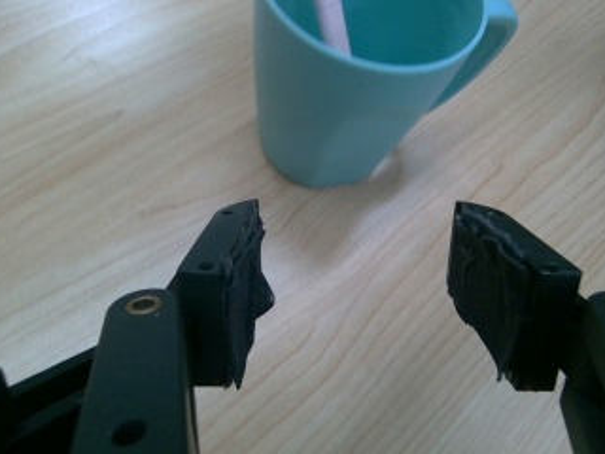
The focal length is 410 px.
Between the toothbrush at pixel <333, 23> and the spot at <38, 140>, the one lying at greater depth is the spot at <38, 140>.
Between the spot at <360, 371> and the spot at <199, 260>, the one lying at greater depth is the spot at <360, 371>.
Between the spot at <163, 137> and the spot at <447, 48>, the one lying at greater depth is the spot at <163, 137>.
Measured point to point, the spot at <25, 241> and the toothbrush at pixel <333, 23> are 16 cm apart.
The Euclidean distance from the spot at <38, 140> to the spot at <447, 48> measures 20 cm.
